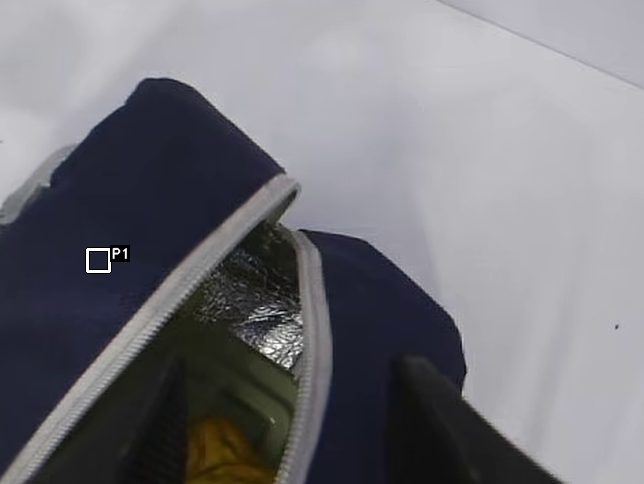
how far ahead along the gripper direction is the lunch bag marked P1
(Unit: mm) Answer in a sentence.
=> It's 66 mm.
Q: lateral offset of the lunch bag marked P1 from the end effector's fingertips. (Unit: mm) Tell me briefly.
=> Just about 49 mm to the left.
